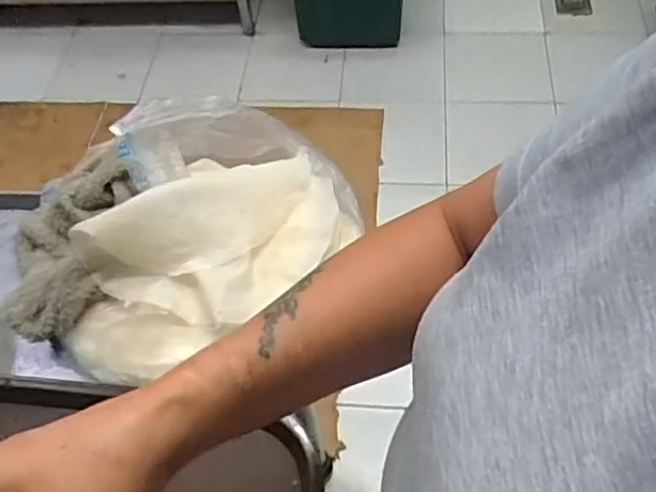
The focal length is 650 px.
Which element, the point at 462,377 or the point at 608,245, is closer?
the point at 608,245

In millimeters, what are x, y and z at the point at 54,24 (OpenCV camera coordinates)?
(-989, -802, 2348)

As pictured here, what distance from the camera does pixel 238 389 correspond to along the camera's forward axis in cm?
31.8

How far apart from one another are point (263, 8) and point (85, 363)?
193.8cm

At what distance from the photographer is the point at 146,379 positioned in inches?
20.46

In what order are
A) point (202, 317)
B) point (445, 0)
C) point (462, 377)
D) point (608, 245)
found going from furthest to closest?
1. point (445, 0)
2. point (202, 317)
3. point (462, 377)
4. point (608, 245)

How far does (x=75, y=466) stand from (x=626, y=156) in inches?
9.78

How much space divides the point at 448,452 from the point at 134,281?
368mm

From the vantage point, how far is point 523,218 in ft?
0.849

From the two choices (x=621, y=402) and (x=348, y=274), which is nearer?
(x=621, y=402)

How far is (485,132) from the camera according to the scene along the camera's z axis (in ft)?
6.142

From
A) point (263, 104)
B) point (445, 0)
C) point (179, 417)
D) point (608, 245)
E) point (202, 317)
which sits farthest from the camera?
point (445, 0)

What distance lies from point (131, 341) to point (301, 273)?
146 mm

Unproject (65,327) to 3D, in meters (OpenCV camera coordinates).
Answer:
(-0.221, 0.069, 0.547)

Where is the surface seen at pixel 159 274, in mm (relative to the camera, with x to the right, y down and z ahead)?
(-141, 24, 547)

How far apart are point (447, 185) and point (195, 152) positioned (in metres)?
1.220

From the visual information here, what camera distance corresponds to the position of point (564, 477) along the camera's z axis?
210 mm

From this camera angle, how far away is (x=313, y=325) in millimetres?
338

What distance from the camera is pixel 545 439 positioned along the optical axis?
22.1 cm

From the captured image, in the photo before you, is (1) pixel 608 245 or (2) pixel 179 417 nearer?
(1) pixel 608 245

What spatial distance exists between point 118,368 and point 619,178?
412 millimetres

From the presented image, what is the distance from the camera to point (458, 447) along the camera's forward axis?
0.804ft

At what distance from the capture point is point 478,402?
0.247 meters
